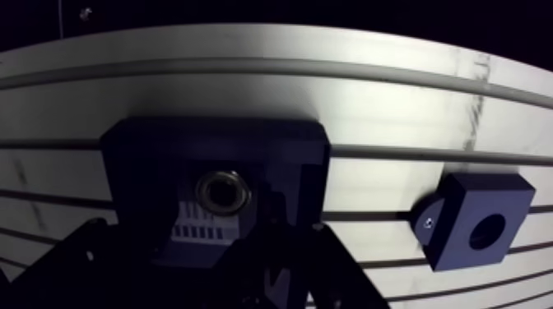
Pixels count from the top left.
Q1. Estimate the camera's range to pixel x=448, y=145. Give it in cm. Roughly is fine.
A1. 19 centimeters.

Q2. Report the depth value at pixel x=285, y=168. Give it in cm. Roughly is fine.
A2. Maybe 19 centimeters.

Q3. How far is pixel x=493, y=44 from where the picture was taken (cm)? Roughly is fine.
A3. Estimated at 16 centimeters.

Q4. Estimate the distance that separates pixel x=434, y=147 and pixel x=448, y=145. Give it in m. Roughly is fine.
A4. Roughly 0.01 meters in a straight line.

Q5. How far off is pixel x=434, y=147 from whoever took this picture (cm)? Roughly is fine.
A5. It's 19 centimeters away.

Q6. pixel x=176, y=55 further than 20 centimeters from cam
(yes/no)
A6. No

